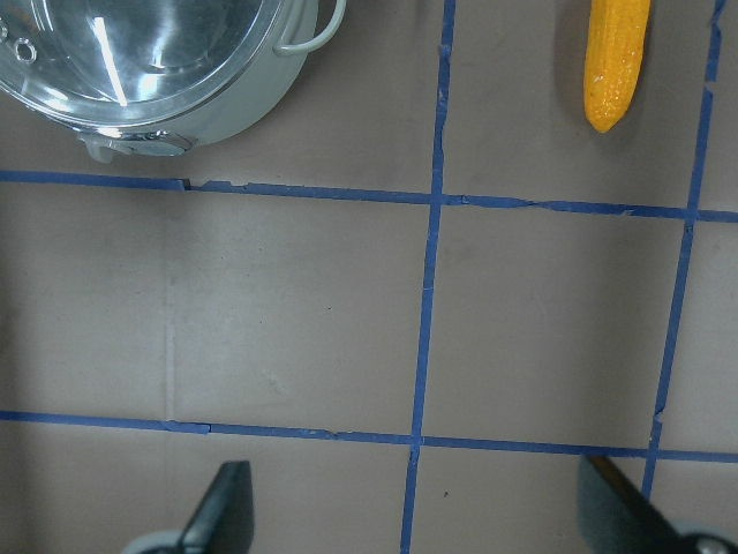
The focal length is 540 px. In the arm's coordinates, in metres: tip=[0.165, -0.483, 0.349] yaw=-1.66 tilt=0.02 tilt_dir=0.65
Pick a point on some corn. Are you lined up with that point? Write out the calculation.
Corn: pixel (618, 22)
Spot straight below the gripper: (389, 301)
Error right in the picture: about 0.187 m
Error up in the picture: about 0.232 m
Picture right, in the arm's axes = (cos(yaw), sin(yaw)) = (cos(-1.66), sin(-1.66)) = (-0.089, -0.996)
Picture up, in the arm's axes = (-sin(yaw), cos(yaw)) = (0.996, -0.089)
Move = error right * picture right + error up * picture up = 0.187 * (-0.089, -0.996) + 0.232 * (0.996, -0.089) = (0.214, -0.207) m
New position = tip + move = (0.165, -0.483) + (0.214, -0.207) = (0.379, -0.690) m
Distance to move = sqrt(0.214^2 + (-0.207)^2) = 0.298 m
Lined up (within 0.02 m)? 0.298 >= 0.02, so no
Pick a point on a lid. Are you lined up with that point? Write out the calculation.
Lid: pixel (90, 62)
Spot straight below the gripper: (389, 301)
Error right in the picture: about -0.221 m
Error up in the picture: about 0.197 m
Picture right, in the arm's axes = (cos(yaw), sin(yaw)) = (cos(-1.66), sin(-1.66)) = (-0.089, -0.996)
Picture up, in the arm's axes = (-sin(yaw), cos(yaw)) = (0.996, -0.089)
Move = error right * picture right + error up * picture up = -0.221 * (-0.089, -0.996) + 0.197 * (0.996, -0.089) = (0.216, 0.203) m
New position = tip + move = (0.165, -0.483) + (0.216, 0.203) = (0.381, -0.280) m
Distance to move = sqrt(0.216^2 + 0.203^2) = 0.296 m
Lined up (within 0.02 m)? 0.296 >= 0.02, so no
